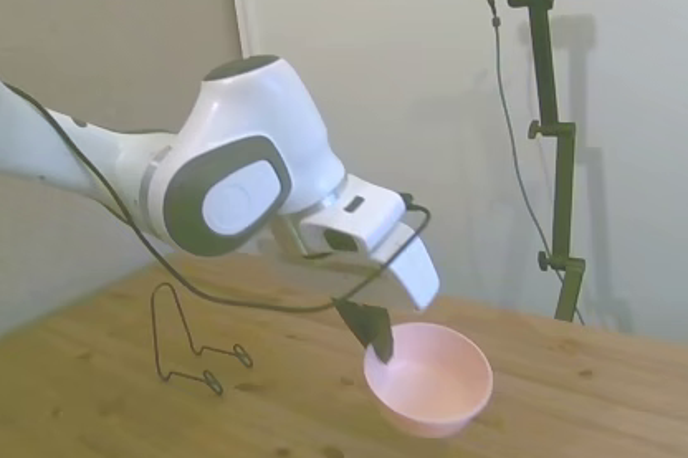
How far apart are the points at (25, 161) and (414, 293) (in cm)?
33.9
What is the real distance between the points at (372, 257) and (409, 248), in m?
0.033
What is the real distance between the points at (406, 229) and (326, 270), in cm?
10.0
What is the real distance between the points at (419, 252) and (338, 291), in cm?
10.8
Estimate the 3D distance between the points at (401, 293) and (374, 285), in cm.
2.9
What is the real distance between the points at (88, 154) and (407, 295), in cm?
30.0
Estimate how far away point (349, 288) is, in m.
0.613
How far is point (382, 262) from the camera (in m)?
0.543
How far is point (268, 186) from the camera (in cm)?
51.4
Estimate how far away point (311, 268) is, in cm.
63.7
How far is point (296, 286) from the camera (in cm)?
67.7
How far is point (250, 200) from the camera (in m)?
0.506
